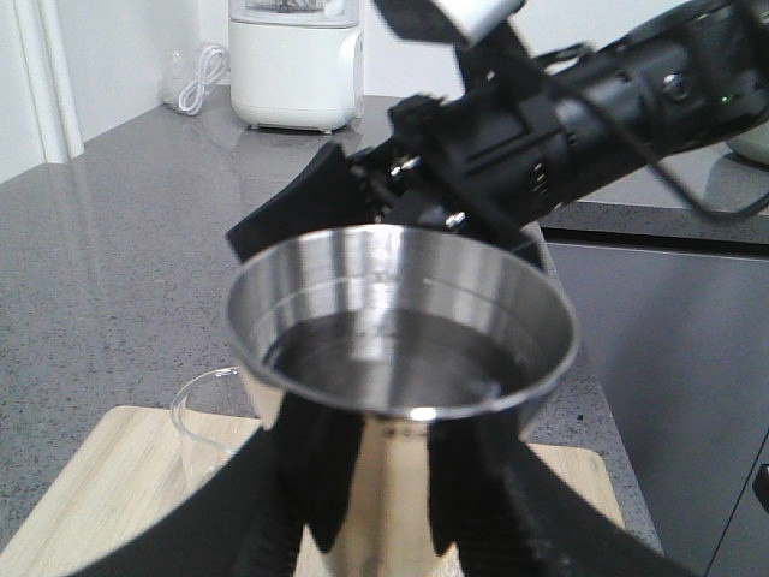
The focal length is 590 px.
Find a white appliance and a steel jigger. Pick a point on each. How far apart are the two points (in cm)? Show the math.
White appliance: pixel (294, 67), depth: about 84.4 cm
Steel jigger: pixel (401, 325), depth: about 11.2 cm
Difference in the image plane: about 31.9 cm
Depth difference = 84.4 - 11.2 = 73.2 cm
Straight-line distance = sqrt(difference in the image plane^2 + depth difference^2) = sqrt(31.9^2 + 73.2^2) = 79.8 cm
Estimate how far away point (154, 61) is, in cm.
95.6
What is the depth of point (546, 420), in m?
0.366
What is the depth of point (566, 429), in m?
0.360
